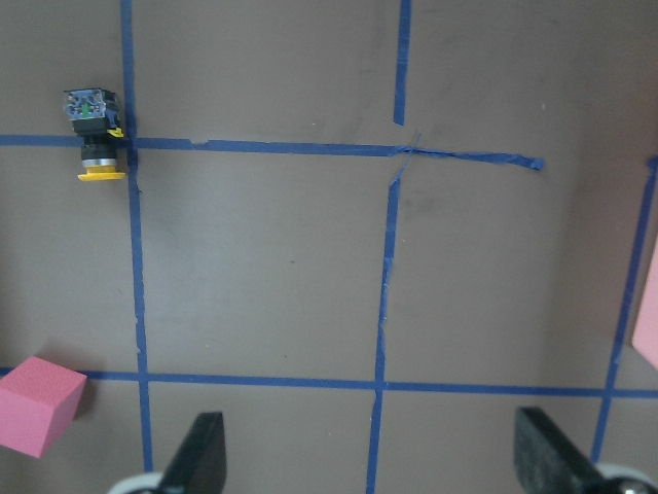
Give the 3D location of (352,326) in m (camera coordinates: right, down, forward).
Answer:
(0.022, 0.078, 0.477)

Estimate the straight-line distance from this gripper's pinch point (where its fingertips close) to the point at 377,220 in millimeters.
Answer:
303

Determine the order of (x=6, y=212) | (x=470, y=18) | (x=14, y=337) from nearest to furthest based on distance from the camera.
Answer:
(x=470, y=18) → (x=6, y=212) → (x=14, y=337)

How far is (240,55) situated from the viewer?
41.7 centimetres

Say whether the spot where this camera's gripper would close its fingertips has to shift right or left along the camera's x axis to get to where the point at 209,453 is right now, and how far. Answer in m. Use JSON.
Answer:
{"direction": "left", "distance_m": 0.045}

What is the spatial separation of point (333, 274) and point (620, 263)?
27.5 centimetres

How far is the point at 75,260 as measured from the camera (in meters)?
0.465

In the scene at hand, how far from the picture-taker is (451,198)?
444mm

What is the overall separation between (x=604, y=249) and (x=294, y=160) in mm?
305

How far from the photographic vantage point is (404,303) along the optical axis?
470 mm

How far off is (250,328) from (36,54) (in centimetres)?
31.5

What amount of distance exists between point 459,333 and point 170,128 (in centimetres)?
33.9

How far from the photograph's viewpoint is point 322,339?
0.480 m

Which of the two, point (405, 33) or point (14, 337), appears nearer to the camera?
point (405, 33)

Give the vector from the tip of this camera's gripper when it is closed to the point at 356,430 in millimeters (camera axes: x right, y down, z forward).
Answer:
(15, 135, 345)

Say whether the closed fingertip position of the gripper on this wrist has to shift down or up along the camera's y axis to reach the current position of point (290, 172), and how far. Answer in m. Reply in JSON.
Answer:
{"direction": "up", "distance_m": 0.128}

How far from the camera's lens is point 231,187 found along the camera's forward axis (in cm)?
44.5

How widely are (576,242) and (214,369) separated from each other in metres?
0.378

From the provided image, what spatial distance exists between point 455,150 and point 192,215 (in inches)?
9.91

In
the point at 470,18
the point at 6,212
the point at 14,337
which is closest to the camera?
the point at 470,18

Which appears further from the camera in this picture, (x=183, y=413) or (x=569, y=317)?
(x=183, y=413)

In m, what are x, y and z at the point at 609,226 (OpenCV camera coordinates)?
(0.262, -0.020, 0.448)

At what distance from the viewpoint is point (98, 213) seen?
0.453m

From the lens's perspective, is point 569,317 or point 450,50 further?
point 569,317

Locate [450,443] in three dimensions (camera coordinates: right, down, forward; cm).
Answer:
(12.8, 20.7, 50.7)

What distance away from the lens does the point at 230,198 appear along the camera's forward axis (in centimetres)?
44.7

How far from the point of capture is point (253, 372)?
1.610 feet
